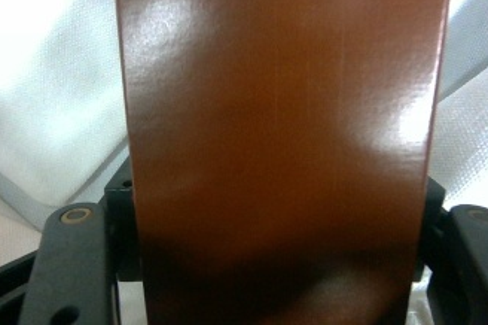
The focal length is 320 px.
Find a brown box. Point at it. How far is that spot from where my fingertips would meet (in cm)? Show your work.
Where the fingertips would meet: pixel (258, 152), depth ≈ 11.2 cm
Brown box: pixel (281, 139), depth ≈ 6.5 cm
Forward = object depth − fingertip depth = 6.5 − 11.2 = -4.7 cm
Right of the fingertips ≈ 0.1 cm
Down from the fingertips ≈ -0.3 cm
Total distance = √(forward² + right² + down²) = √((-4.7)² + 0.1² + (-0.3)²) = 4.7 cm
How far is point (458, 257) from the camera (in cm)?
6.3
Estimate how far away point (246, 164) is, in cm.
6.6
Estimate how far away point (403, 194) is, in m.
0.067
